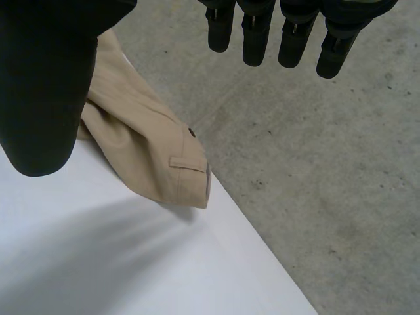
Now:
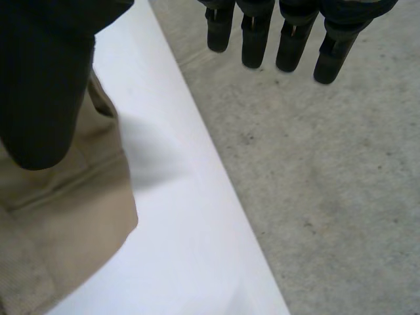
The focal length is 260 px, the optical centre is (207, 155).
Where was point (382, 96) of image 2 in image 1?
[363, 124]
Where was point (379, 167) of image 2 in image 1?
[381, 186]
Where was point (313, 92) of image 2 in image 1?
[302, 133]
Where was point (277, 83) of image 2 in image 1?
[270, 132]
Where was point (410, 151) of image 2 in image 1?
[404, 166]
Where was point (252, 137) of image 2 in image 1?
[261, 182]
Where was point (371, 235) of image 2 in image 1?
[395, 251]
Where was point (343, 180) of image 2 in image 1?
[352, 204]
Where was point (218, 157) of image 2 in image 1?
[236, 206]
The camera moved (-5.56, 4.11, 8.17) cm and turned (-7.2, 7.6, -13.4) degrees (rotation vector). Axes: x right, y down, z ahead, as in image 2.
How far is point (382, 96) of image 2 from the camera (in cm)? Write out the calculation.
In image 1: (363, 124)
Lens distortion: small
Corrected for the turn = (363, 124) rotated by (7.2, -7.6, 13.4) degrees = (328, 125)
Parallax in x = 328 − 382 = -54 px
Pixels from centre = 328 − 207 = 121 px
Depth = (focal length × move right − pixels from centre × move ahead) ÷ parallax = (260 × (-5.56) − 121 × 8.17) ÷ (-54) = (-1445.6 − 988.57) ÷ (-54) = -2434.17 ÷ (-54) = 45.1 cm
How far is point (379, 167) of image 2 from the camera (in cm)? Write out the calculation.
In image 1: (381, 186)
Lens distortion: small
Corrected for the turn = (381, 186) rotated by (7.2, -7.6, 13.4) degrees = (326, 185)
Parallax in x = 326 − 379 = -53 px
Pixels from centre = 326 − 207 = 119 px
Depth = (focal length × move right − pixels from centre × move ahead) ÷ parallax = (260 × (-5.56) − 119 × 8.17) ÷ (-53) = (-1445.6 − 972.23) ÷ (-53) = -2417.83 ÷ (-53) = 45.6 cm
